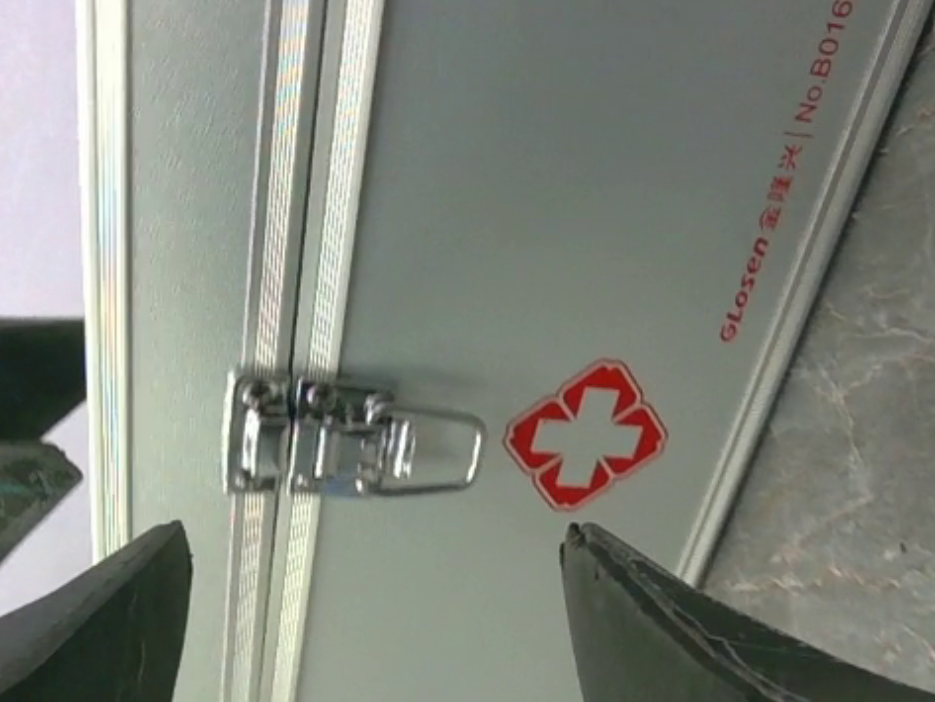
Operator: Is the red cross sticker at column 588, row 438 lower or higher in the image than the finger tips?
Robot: Higher.
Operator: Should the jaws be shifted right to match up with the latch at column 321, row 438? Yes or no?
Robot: No.
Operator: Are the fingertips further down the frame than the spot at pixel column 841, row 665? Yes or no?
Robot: No.
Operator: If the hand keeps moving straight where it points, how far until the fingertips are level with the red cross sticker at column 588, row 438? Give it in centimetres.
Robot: 4.6
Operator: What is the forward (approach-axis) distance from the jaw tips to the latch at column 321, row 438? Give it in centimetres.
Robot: 3.4
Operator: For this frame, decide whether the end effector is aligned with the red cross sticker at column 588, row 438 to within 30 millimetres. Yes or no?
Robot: No.
